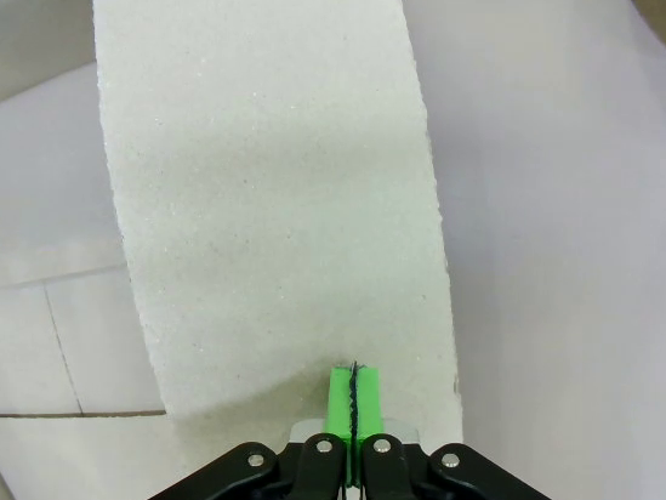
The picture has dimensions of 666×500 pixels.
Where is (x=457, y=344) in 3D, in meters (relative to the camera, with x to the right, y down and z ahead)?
(0.070, 0.052, 0.237)

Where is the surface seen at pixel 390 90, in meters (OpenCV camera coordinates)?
(0.018, -0.051, 0.133)

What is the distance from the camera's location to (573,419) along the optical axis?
24.0 centimetres

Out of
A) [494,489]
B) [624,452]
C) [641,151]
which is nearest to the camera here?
[494,489]

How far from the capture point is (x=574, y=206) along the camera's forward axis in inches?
8.85

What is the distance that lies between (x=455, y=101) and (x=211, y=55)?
0.449ft

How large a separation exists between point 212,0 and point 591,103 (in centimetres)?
20.9

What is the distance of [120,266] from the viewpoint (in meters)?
0.237

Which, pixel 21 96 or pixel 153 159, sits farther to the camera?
pixel 21 96

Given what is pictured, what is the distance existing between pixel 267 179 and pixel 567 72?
190 millimetres

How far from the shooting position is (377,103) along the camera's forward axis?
0.136m

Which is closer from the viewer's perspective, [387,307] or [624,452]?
[387,307]

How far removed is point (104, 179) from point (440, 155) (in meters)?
0.188

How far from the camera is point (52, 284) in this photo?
0.240 metres

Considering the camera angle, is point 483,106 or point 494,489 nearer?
point 494,489

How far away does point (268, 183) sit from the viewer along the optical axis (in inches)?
5.52

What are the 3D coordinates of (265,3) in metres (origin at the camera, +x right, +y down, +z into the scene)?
(-0.021, -0.079, 0.125)

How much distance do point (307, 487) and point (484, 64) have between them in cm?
22.0

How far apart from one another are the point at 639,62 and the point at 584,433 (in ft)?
0.798

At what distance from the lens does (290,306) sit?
0.456 feet

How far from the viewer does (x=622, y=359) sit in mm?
235

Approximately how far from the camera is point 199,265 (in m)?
0.138

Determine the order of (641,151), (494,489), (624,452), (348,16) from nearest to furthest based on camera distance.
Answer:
(494,489) → (348,16) → (641,151) → (624,452)
